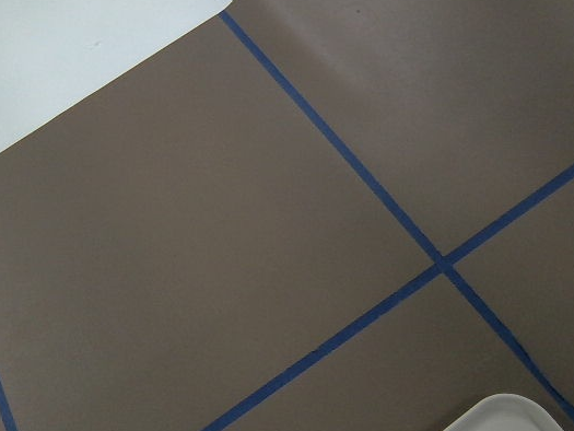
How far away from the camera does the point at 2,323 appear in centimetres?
49.9

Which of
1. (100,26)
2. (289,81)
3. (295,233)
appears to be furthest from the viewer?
(100,26)

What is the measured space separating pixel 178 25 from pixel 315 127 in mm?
362

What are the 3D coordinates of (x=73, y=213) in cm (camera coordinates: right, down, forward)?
(-22.6, -0.2, 53.5)

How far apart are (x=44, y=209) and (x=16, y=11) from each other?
1.607 ft

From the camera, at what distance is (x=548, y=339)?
40.9 centimetres

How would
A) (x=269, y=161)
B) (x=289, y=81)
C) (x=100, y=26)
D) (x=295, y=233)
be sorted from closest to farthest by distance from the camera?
(x=295, y=233)
(x=269, y=161)
(x=289, y=81)
(x=100, y=26)

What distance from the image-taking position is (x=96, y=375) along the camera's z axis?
461 millimetres

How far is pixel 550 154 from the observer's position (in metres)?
0.47

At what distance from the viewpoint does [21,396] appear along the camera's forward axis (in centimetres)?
46.6

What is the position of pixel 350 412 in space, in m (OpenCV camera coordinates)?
(0.051, 0.160, 0.413)

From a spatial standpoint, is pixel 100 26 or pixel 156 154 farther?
pixel 100 26

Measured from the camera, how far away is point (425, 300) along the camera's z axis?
43.8cm

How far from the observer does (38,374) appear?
0.47 metres

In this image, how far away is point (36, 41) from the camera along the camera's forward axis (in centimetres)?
80.4

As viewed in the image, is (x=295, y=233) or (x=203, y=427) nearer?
(x=203, y=427)

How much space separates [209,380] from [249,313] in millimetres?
67

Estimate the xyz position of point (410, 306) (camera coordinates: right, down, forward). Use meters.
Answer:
(0.106, 0.078, 0.438)

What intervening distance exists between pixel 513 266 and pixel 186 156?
333mm

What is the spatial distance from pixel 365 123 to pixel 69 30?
0.55 meters

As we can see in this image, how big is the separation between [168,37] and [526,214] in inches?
21.97

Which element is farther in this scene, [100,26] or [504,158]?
[100,26]

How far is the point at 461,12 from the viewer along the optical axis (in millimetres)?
550
